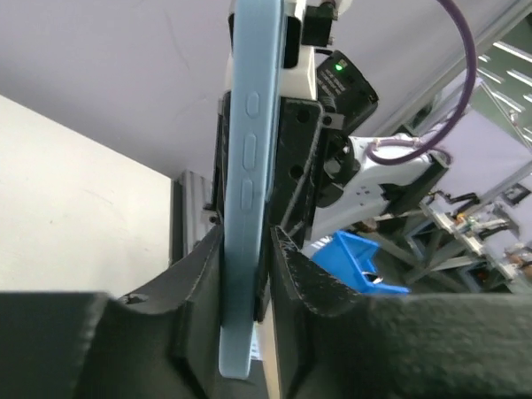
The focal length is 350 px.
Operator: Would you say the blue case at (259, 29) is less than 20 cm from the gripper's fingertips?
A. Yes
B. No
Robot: A
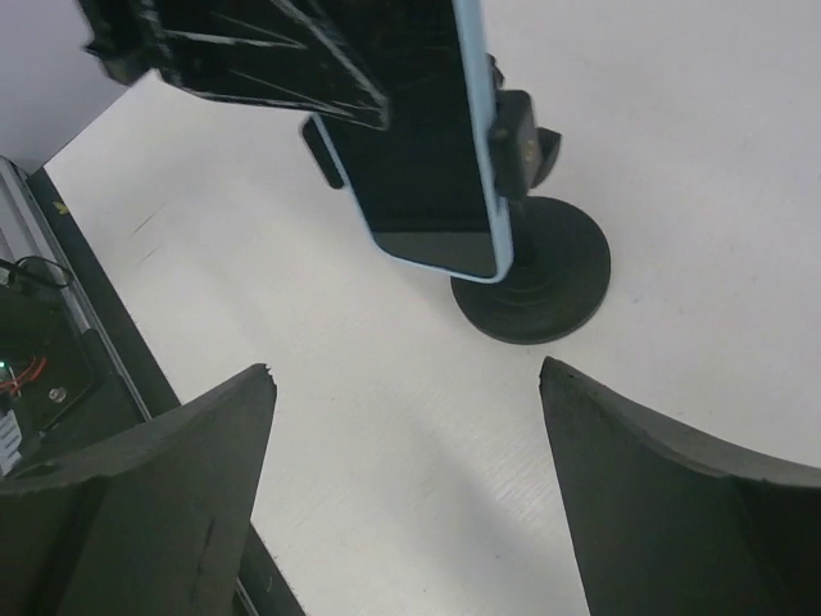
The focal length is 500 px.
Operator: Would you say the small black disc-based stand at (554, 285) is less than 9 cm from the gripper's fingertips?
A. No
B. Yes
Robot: A
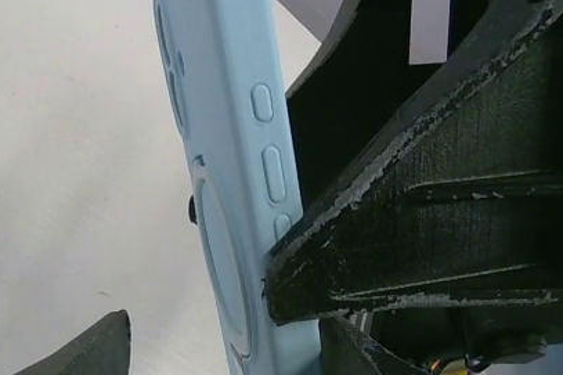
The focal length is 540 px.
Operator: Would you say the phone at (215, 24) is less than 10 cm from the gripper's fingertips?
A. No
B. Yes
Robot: B
